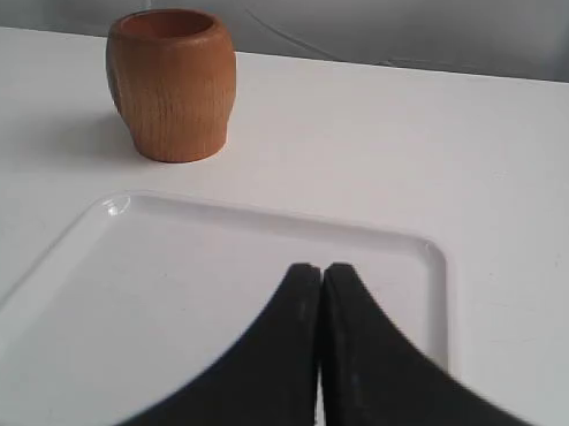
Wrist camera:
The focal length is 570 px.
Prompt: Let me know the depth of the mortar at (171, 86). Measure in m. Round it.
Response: 0.44m

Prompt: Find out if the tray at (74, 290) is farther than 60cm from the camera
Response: No

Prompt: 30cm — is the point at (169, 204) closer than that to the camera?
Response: No

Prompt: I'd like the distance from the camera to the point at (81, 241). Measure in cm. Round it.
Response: 41cm

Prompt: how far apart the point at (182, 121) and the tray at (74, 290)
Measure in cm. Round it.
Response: 16cm

